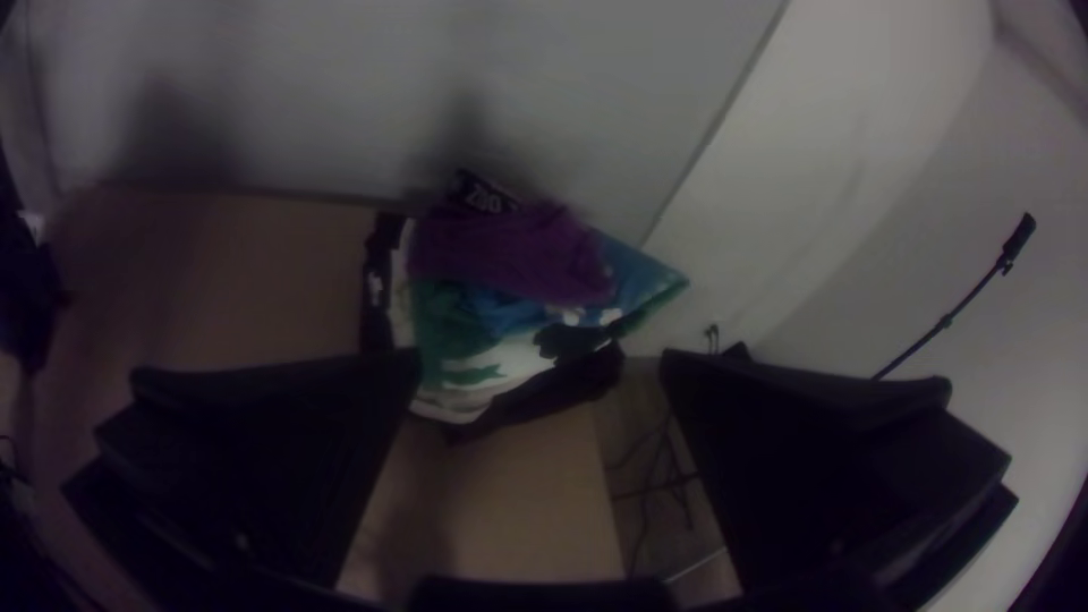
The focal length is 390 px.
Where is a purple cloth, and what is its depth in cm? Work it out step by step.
Pixel: (523, 252)
Edge pixels: (416, 228), (603, 264)
Size in pixels = sqrt((603 - 416)**2 + (264 - 228)**2) = 190 px
True size ~ 19.7 cm
Distance = focal length * true size / size in pixels = 390 * 19.7 / 190 = 40.4 cm
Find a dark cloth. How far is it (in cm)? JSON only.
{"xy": [576, 383], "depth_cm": 43.5}
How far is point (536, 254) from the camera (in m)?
0.391
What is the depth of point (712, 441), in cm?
7.6
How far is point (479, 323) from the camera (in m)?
0.366
